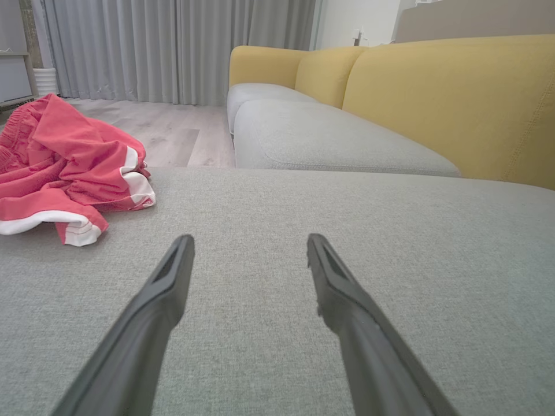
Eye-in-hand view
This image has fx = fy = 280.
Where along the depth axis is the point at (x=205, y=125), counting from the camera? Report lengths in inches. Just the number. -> 100.5
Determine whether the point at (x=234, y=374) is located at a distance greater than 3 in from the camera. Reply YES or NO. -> YES
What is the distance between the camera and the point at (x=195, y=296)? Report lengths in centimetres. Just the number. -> 20.7
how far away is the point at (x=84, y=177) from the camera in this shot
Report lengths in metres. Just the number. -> 0.280
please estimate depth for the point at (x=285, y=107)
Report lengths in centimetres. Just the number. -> 127.4
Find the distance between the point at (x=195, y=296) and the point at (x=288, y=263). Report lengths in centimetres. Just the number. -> 8.6
